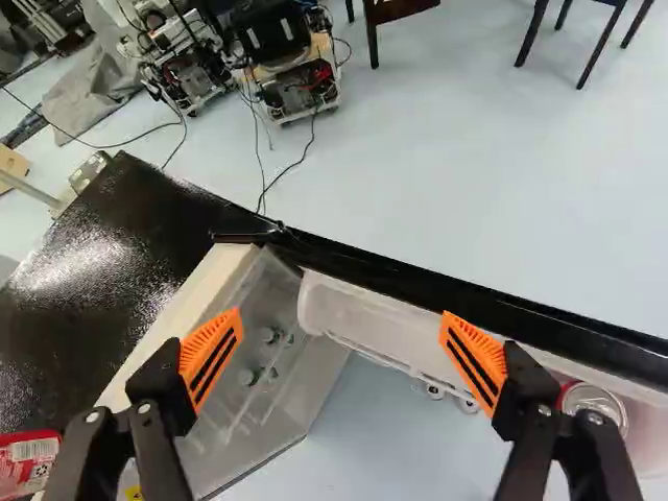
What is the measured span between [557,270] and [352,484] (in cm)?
104.3

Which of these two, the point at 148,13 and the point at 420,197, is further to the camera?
the point at 148,13

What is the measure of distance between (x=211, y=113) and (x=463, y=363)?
242.0 centimetres

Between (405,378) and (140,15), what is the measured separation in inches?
102.77

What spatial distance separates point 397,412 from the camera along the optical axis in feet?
2.827

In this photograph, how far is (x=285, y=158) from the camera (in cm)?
152.1

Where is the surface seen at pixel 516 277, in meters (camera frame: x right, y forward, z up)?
(0.656, 0.948, -0.060)

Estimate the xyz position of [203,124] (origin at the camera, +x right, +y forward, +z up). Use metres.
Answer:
(-1.078, 1.890, 1.044)

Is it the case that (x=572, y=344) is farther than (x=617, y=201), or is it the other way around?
(x=617, y=201)

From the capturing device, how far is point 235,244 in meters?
0.297

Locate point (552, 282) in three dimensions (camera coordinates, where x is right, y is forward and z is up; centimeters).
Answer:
(76.7, 90.9, -7.7)

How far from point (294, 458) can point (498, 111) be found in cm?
180.2

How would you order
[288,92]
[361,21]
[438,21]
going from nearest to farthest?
[288,92] → [438,21] → [361,21]

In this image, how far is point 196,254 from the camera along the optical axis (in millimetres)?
306

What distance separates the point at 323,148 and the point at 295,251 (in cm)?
136.3

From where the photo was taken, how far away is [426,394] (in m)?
0.865

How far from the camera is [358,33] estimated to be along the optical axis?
186.0 centimetres

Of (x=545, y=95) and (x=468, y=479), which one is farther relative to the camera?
(x=545, y=95)

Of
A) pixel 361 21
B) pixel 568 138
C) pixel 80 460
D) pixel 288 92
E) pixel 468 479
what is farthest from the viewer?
pixel 361 21

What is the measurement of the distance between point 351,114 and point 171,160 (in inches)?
53.26

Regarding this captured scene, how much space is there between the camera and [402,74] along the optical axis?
154.9 cm

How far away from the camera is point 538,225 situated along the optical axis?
100.1cm

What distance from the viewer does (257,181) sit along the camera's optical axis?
4.926 feet
